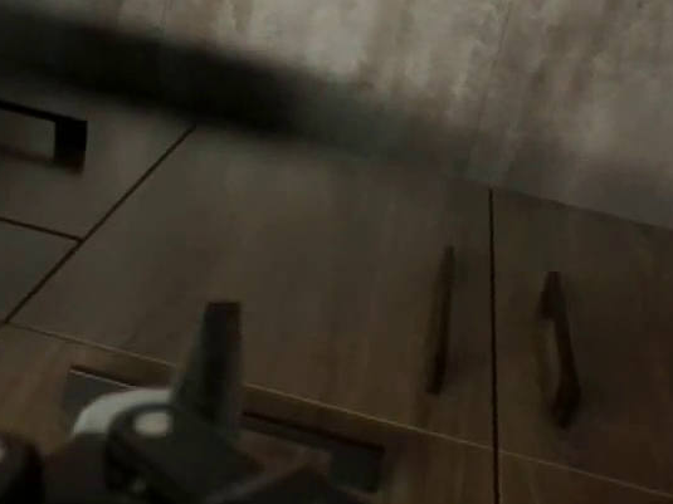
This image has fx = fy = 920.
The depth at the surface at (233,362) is 13.8 centimeters.
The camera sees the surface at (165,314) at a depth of 74.9 centimeters.
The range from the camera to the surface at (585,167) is 125.9 centimeters.
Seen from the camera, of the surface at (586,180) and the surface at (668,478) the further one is the surface at (586,180).
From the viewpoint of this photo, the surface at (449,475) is 63.9 centimeters away.
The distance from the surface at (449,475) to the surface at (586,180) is 72.4 centimeters.
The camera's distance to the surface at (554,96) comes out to 122.5 centimeters.
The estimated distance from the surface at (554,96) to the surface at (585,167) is 11.0 centimeters.
